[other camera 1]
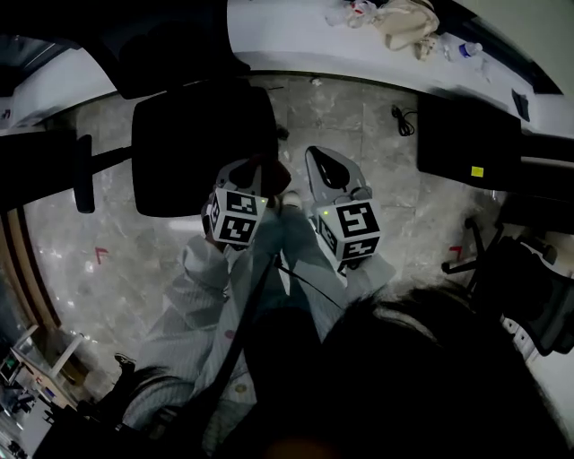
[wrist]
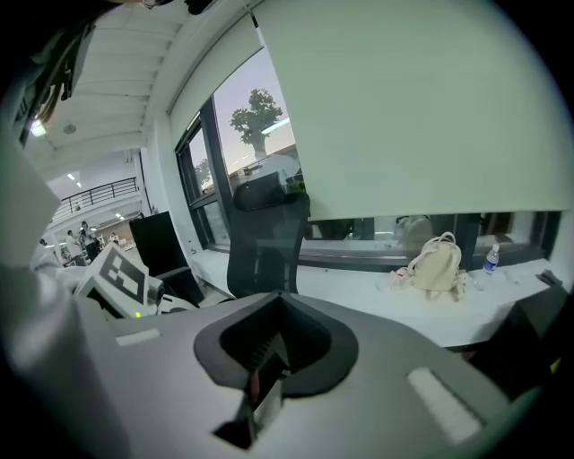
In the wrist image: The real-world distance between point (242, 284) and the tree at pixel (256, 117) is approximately 1072 millimetres.
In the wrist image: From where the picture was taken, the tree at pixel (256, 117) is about 777 millimetres away.
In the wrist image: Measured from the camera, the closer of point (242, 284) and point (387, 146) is point (387, 146).
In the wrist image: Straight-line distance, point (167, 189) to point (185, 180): 290 millimetres.
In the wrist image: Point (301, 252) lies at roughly 1048 millimetres from the camera.
